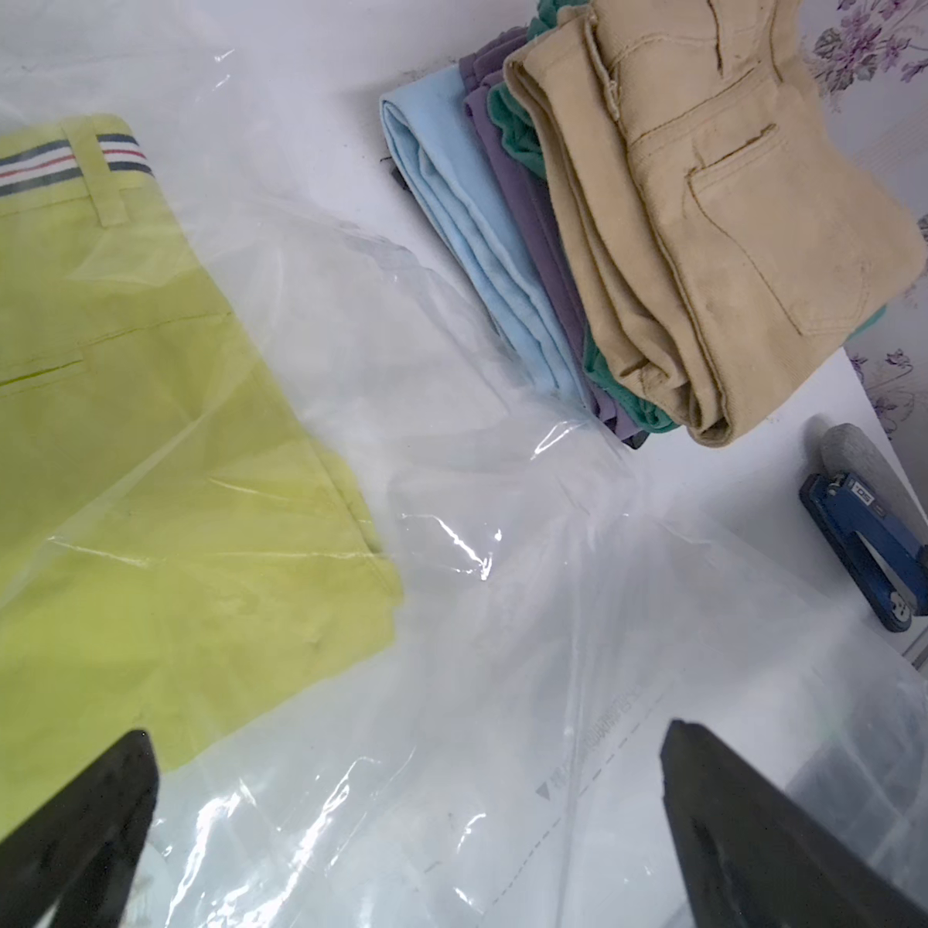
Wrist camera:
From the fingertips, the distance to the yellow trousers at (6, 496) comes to 22 centimetres.
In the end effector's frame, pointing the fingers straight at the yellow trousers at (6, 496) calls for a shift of 18 centimetres left and 3 centimetres down.
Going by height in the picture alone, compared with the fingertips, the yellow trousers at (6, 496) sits higher.
